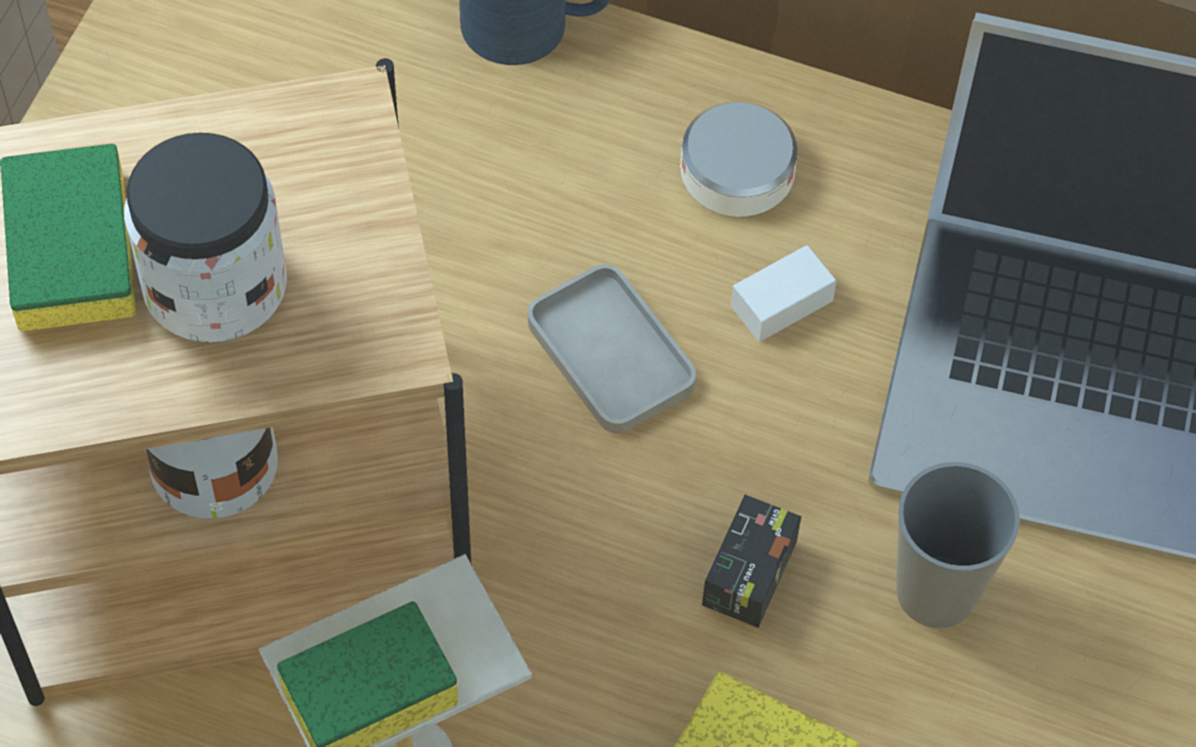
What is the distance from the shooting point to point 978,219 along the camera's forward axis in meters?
1.966

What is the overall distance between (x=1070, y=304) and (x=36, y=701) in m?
0.775

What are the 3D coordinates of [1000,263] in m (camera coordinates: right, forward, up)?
(0.292, 1.960, 0.080)

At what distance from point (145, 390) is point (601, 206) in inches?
21.28

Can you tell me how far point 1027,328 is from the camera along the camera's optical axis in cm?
193.3

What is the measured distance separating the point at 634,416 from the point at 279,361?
1.310 feet

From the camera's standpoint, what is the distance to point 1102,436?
6.200ft

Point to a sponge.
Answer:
(369, 681)

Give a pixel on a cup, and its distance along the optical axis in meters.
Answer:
(951, 532), 1.823 meters

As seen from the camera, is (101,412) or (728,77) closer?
(101,412)

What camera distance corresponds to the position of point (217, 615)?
5.917 feet

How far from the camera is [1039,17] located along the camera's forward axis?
6.607 ft

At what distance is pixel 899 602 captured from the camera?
1.835 m

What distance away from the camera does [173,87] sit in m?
2.039

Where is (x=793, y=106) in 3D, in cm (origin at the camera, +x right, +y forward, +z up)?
(14.8, 204.1, 20.2)

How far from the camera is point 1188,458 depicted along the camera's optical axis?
1.882 meters

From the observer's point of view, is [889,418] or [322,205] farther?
[889,418]

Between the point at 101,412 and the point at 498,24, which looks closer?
the point at 101,412

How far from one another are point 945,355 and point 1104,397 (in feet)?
0.379
